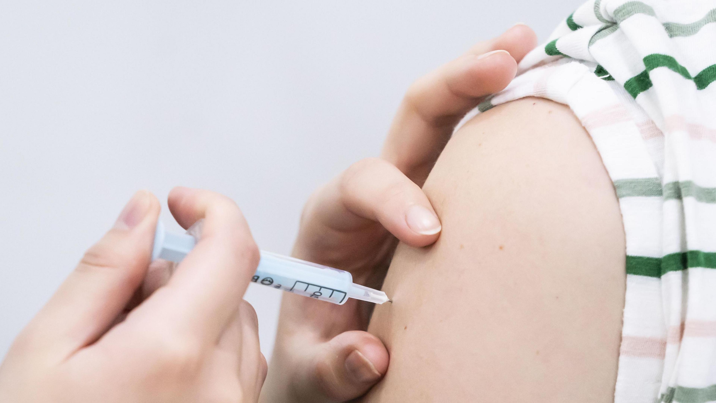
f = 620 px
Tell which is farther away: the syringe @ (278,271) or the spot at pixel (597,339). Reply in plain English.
Of the two, the syringe @ (278,271) and the spot at pixel (597,339), the farther is the syringe @ (278,271).

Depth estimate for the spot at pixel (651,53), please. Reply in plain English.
The z-distance from the camera to the spot at pixel (651,53) is 0.214 m.

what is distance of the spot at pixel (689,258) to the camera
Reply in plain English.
The distance from the camera to the spot at pixel (689,258) is 0.195 m.

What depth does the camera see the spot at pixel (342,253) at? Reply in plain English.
Along the camera's viewing axis, the spot at pixel (342,253) is 0.355 m out.

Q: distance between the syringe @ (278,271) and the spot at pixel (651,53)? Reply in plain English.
Straight-line distance, the syringe @ (278,271) to the spot at pixel (651,53): 0.156 m.

